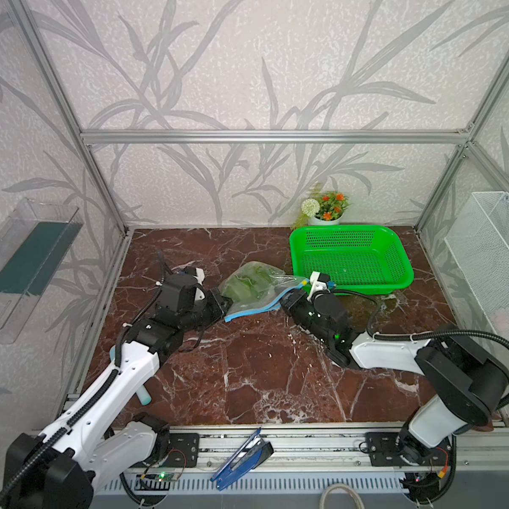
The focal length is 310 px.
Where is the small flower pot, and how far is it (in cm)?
(328, 209), 109.2 cm
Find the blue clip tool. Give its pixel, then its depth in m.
(250, 452), 0.724 m
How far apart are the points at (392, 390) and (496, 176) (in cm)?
64.5
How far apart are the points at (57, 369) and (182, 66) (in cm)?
90.6
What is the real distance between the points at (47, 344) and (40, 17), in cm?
81.6
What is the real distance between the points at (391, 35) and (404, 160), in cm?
39.4
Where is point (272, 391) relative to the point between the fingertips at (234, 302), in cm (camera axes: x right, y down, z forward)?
10.0, 24.8, 5.3
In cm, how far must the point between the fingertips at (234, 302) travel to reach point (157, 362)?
28.4
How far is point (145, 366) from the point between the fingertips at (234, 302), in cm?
31.1
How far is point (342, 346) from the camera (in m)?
0.67
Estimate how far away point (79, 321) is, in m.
1.00
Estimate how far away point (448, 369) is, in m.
0.47
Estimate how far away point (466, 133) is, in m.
0.94
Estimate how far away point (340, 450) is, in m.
0.76
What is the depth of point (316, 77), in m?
0.85
